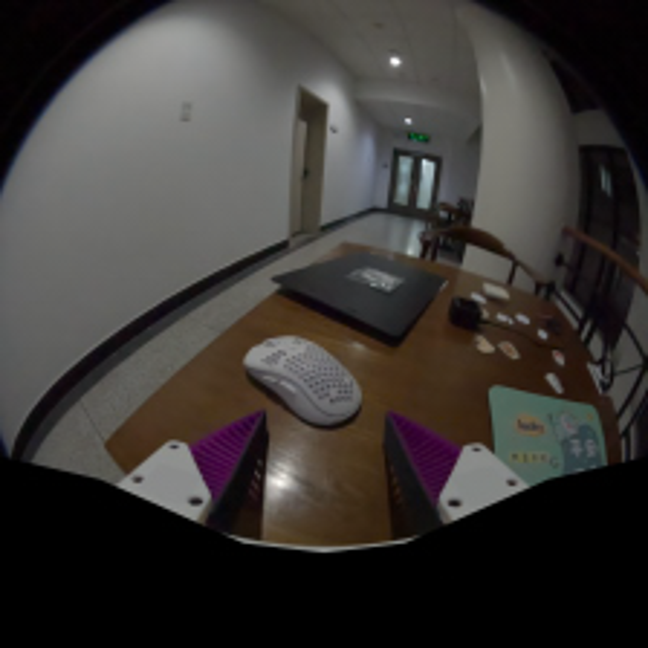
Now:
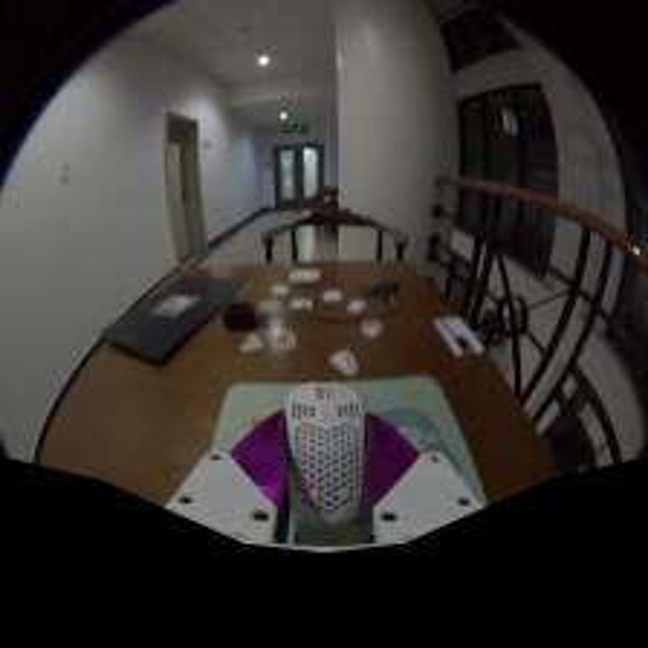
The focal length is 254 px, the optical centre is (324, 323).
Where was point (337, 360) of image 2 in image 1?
[550, 379]
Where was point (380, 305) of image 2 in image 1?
[556, 338]
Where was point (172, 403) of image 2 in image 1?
[430, 393]
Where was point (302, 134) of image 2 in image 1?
[423, 143]
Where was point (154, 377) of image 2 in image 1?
[389, 355]
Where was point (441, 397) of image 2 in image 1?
[598, 422]
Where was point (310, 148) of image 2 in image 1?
[429, 160]
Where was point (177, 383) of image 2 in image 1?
[427, 369]
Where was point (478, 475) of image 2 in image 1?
out of view
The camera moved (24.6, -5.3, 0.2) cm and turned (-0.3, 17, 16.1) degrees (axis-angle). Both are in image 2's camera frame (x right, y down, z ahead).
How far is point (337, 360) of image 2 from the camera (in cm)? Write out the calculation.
Same point in image 1: (550, 379)
Lens distortion: too large to triangulate
Estimated depth ≈ 34.5 cm
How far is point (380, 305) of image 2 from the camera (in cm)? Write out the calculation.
Same point in image 1: (556, 338)
Lens distortion: too large to triangulate
Estimated depth ≈ 47.5 cm
